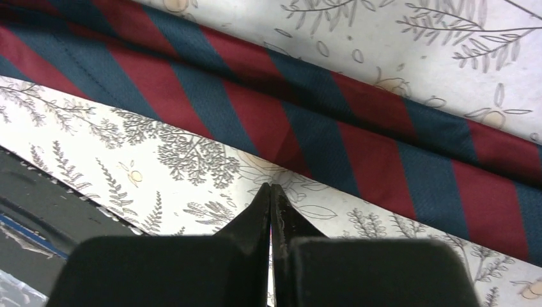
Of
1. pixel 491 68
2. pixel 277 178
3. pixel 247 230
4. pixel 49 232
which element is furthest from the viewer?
pixel 49 232

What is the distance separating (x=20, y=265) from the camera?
22.1 centimetres

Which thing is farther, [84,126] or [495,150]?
[84,126]

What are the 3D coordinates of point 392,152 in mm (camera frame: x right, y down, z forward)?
(53, -2, 123)

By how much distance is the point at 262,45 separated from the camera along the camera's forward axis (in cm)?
12.6

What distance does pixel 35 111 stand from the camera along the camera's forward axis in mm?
165

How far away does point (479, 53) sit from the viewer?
11.1 centimetres

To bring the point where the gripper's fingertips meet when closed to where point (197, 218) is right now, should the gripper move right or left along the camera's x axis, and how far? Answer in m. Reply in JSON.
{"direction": "left", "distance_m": 0.047}

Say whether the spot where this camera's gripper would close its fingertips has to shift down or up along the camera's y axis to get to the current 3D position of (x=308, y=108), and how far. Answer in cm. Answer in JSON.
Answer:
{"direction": "up", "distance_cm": 4.0}

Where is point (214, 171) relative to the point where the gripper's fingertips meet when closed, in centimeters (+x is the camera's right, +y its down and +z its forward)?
(-3.3, -1.0, 0.7)

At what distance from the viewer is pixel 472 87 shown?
0.379 feet

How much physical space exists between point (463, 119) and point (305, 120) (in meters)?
0.068

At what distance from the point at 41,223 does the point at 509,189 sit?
28.9 cm

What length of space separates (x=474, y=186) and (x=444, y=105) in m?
0.038

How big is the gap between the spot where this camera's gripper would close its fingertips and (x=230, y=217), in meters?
0.035

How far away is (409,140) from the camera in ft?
0.409

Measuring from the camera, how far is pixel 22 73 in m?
0.145

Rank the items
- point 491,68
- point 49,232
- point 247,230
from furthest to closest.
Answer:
1. point 49,232
2. point 491,68
3. point 247,230

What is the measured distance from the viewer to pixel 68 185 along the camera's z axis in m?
0.183

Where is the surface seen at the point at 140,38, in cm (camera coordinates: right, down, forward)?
(-6.3, -5.6, 13.0)

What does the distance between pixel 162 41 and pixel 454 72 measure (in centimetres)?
13.0

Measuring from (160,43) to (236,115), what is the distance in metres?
0.049

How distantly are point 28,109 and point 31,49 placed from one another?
0.160 feet

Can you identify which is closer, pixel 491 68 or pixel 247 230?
pixel 247 230

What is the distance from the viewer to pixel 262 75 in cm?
12.6

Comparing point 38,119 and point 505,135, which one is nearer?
point 505,135

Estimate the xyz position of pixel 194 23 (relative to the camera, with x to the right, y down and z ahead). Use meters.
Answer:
(-0.036, -0.061, 0.126)
